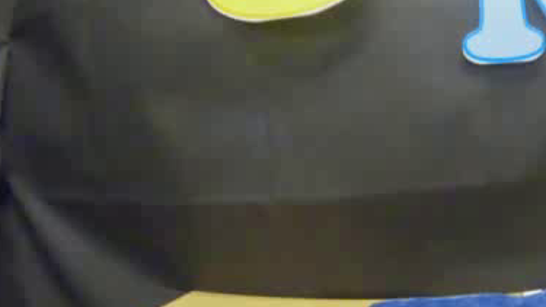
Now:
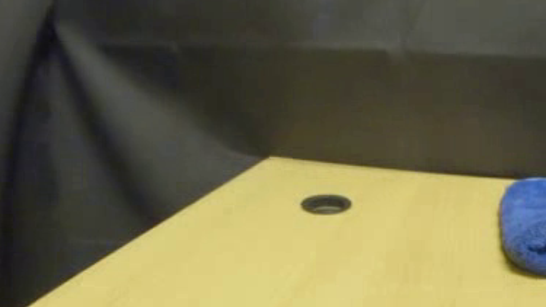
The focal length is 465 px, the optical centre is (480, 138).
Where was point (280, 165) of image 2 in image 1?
[196, 297]
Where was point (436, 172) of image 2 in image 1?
[324, 297]
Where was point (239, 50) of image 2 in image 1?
[150, 202]
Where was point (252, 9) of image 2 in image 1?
[154, 168]
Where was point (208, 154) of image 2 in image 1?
[144, 289]
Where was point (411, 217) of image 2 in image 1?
out of view
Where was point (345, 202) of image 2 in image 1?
out of view
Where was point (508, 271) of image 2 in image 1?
out of view
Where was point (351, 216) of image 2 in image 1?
out of view
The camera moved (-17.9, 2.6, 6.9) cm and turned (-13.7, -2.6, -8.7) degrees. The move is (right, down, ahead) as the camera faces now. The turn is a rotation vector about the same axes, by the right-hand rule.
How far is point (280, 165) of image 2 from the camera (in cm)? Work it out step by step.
Match in image 1: (196, 297)
Lens distortion: too large to triangulate
Estimated depth ≈ 62.8 cm
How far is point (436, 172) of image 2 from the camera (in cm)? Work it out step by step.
Match in image 1: (324, 297)
Lens distortion: too large to triangulate
Estimated depth ≈ 65.2 cm
